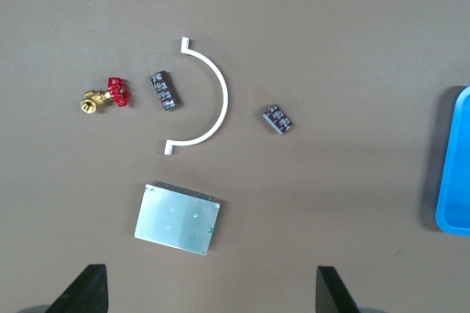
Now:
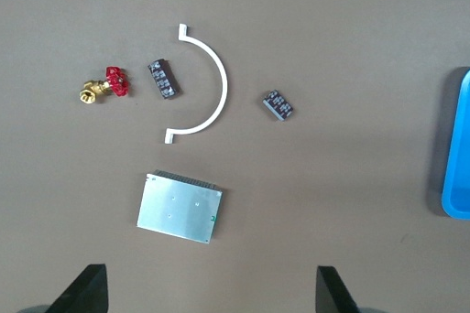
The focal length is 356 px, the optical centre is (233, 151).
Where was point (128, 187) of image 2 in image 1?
[127, 197]
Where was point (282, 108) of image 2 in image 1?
[282, 122]
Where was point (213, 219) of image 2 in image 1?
[210, 230]
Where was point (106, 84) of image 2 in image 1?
[108, 94]
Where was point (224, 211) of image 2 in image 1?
[221, 223]
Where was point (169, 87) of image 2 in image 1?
[171, 99]
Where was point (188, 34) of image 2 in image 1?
[190, 47]
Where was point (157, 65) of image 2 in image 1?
[159, 77]
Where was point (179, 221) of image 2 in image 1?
[176, 233]
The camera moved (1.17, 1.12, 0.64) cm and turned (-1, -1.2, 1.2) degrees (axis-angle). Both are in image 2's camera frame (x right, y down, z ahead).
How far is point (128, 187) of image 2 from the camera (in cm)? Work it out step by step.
Same point in image 1: (127, 197)
Lens distortion: small
Without the rotation = (127, 197) rotated by (1, 1.2, -1.2) degrees = (136, 193)
Disparity in x = 136 - 128 = 8 px, too small to triangulate
Depth by eye ~ 64.1 cm
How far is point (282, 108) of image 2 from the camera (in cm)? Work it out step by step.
Same point in image 1: (282, 122)
Lens distortion: small
Without the rotation = (282, 122) rotated by (1, 1.2, -1.2) degrees = (289, 115)
Disparity in x = 289 - 282 = 7 px, too small to triangulate
Depth by eye ~ 58.9 cm
